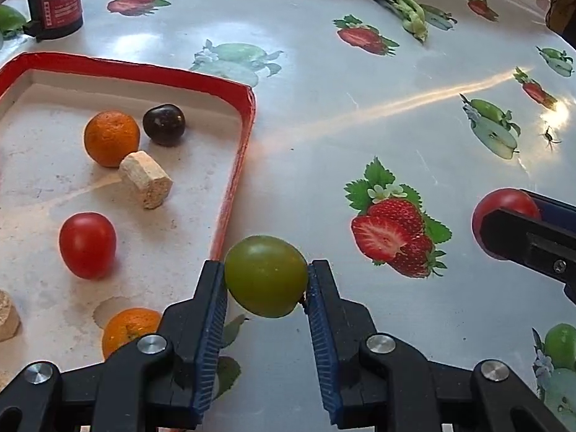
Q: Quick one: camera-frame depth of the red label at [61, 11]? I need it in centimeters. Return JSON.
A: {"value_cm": 32.0}
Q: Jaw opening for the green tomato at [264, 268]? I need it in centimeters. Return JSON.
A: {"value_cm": 2.7}
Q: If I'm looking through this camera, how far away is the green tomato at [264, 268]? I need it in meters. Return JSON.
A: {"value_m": 0.113}
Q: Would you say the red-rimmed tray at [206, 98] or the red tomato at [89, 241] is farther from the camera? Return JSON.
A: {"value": "red-rimmed tray"}
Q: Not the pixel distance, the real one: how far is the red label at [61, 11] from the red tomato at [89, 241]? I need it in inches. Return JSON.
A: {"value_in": 10.7}
